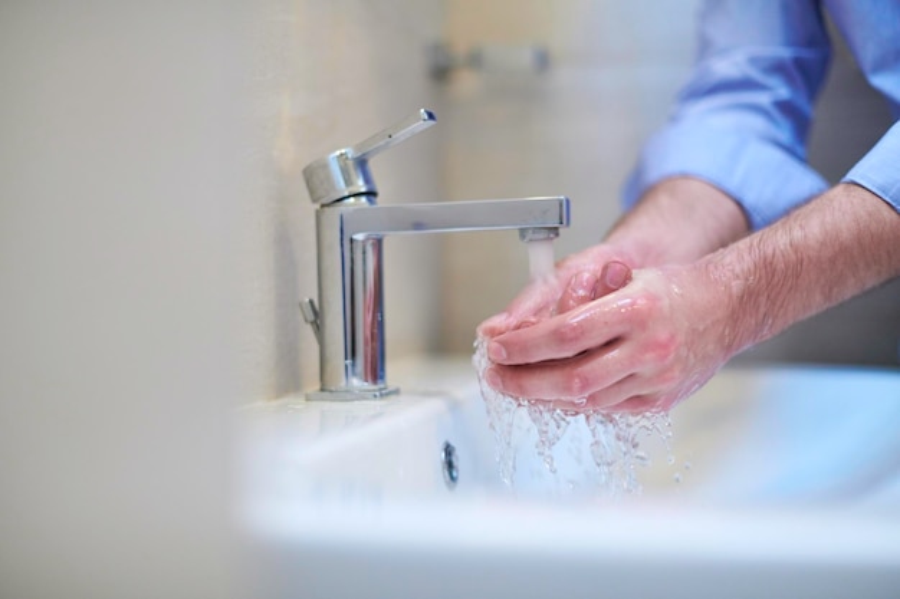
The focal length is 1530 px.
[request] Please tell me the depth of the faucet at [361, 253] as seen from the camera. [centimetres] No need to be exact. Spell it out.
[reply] Eighty-seven centimetres.
